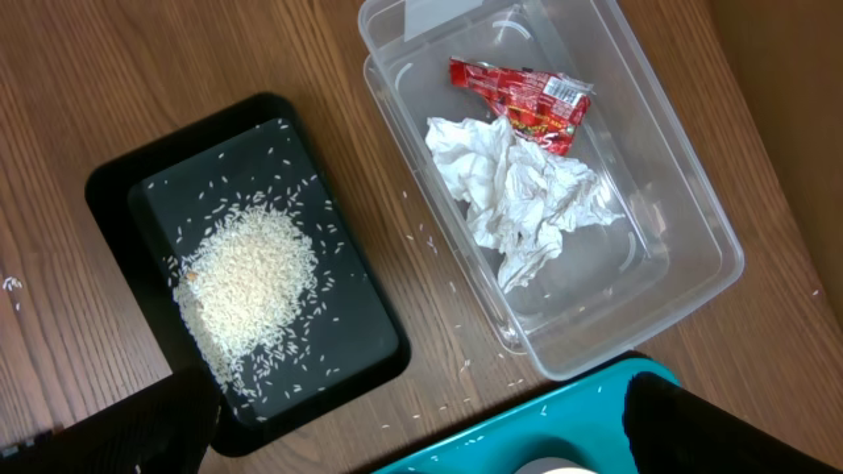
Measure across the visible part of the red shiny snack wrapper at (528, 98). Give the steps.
Real span ≈ 13.2 cm
Opposite edges: (450, 62), (580, 123)
Span in the image = sqrt((580 - 450)^2 + (123 - 62)^2) = 144 px
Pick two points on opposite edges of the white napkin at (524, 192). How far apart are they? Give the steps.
Real span ≈ 14.1 cm
Opposite edges: (479, 121), (561, 250)
Span in the image = sqrt((561 - 479)^2 + (250 - 121)^2) = 153 px
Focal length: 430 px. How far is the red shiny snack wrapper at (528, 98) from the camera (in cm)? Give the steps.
Depth = focal length * real span / span in the image = 430 * 13.2 / 144 = 39.4 cm
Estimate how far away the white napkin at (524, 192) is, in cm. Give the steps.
Depth = focal length * real span / span in the image = 430 * 14.1 / 153 = 39.6 cm
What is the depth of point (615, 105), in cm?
38.5
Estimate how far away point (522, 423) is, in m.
0.413
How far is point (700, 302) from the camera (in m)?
0.322
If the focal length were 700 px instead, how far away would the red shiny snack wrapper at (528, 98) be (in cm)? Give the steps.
Depth = focal length * real span / span in the image = 700 * 13.2 / 144 = 64.2 cm
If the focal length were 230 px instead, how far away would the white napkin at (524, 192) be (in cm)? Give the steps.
Depth = focal length * real span / span in the image = 230 * 14.1 / 153 = 21.2 cm
